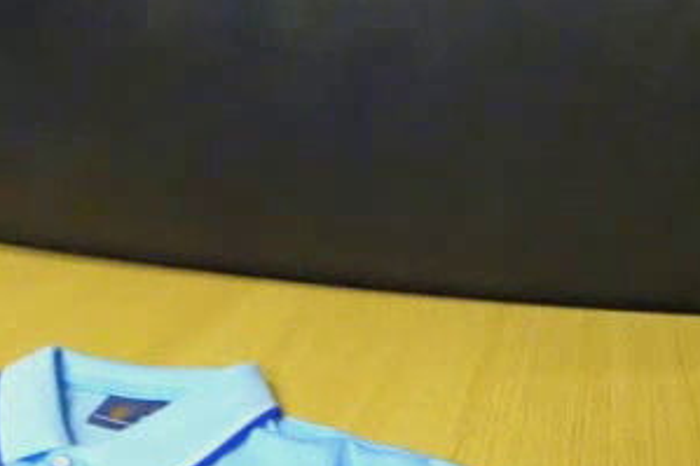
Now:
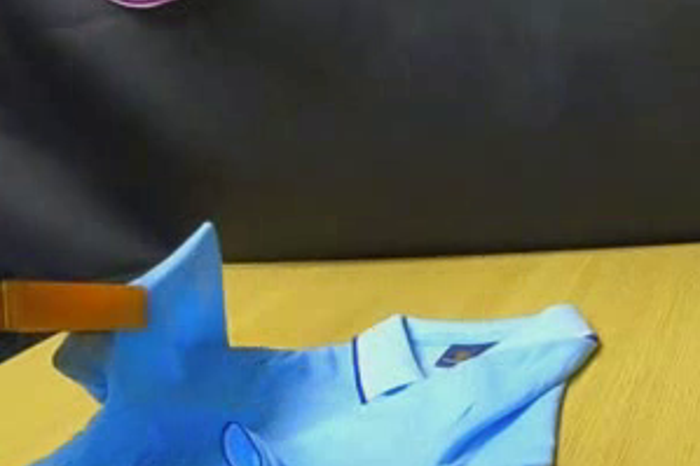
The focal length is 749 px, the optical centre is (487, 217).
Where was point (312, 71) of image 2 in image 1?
[19, 34]
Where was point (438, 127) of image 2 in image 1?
[145, 121]
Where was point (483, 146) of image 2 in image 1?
[192, 150]
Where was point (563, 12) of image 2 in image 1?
[312, 3]
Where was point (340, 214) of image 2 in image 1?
[30, 205]
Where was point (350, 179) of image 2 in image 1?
[43, 166]
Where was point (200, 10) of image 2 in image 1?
out of view
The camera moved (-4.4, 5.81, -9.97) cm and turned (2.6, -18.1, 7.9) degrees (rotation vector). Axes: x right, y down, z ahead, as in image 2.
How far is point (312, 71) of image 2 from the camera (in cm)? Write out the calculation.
In image 1: (19, 34)
Lens distortion: too large to triangulate
Depth ≈ 66.5 cm
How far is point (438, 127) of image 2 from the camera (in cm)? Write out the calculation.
In image 1: (145, 121)
Lens distortion: too large to triangulate
Depth ≈ 65.6 cm
